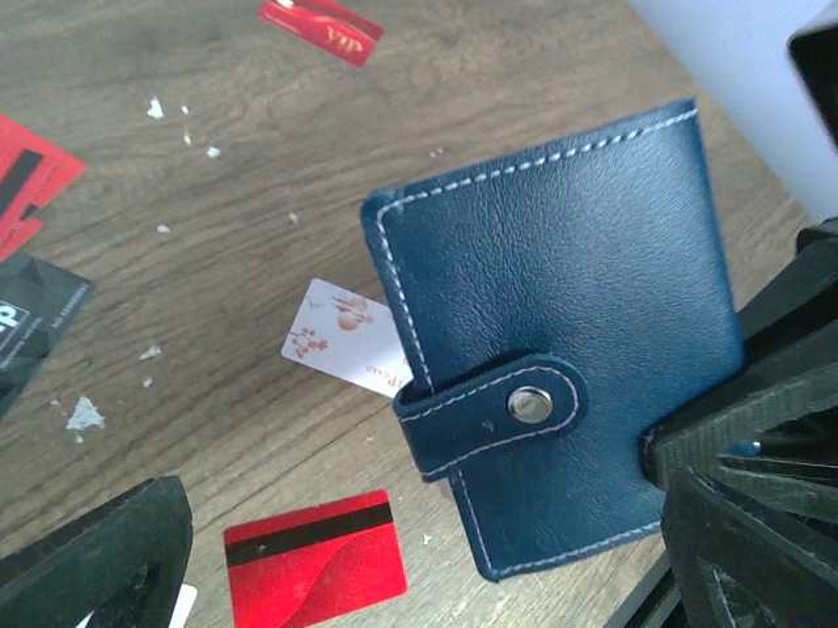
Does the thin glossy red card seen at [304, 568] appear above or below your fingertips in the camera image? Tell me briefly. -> The thin glossy red card seen at [304, 568] appears below the fingertips in the camera image.
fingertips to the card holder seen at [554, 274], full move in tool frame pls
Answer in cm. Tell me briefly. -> Shift 2.7 cm right, 3.4 cm up and 3.1 cm forward.
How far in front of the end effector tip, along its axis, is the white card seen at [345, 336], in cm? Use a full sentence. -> Depth-wise, along the approach, the white card seen at [345, 336] lies in front of the fingers by 20.3 cm.
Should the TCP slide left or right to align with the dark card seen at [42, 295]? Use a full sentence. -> To reach the dark card seen at [42, 295], the hand has to go left.
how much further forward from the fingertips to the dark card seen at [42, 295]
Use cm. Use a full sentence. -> Along the gripper's pointing direction, the dark card seen at [42, 295] lies ahead of the fingertips by 17.2 cm.
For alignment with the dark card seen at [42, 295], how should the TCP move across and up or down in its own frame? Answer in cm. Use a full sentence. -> It's 19.9 cm left and 2.8 cm down in the gripper's frame.
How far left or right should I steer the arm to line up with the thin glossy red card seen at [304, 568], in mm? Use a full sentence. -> To line the gripper up with the thin glossy red card seen at [304, 568], it needs to move 61 mm left.
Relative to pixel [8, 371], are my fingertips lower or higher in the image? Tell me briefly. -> The fingertips are lower in the image.
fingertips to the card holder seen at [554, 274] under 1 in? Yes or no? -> No.
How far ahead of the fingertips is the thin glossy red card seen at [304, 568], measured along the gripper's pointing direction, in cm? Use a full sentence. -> Counting only the direction the gripper points, the thin glossy red card seen at [304, 568] is ahead of the jaw tips by 10.8 cm.
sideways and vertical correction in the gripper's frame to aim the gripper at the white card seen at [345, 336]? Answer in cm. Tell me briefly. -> Shift 4.8 cm left and 6.8 cm down.
